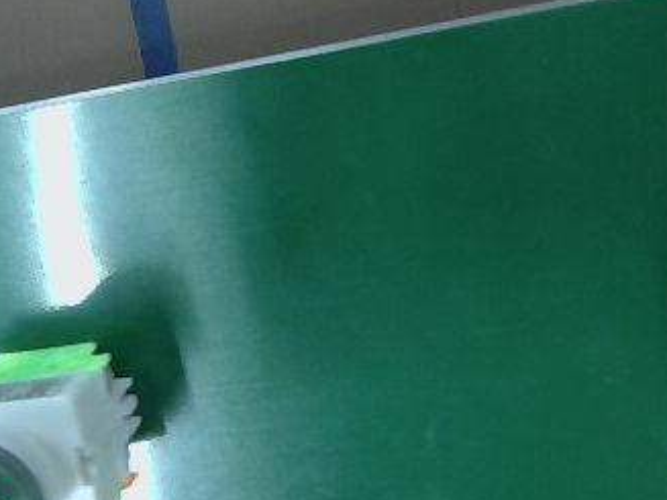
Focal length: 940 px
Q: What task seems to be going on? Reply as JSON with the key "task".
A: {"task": "unclear"}
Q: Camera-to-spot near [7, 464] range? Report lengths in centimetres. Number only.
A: 17.4
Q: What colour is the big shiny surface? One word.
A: Green
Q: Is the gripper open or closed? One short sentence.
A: I can't tell, because only part of the gripper is in view.
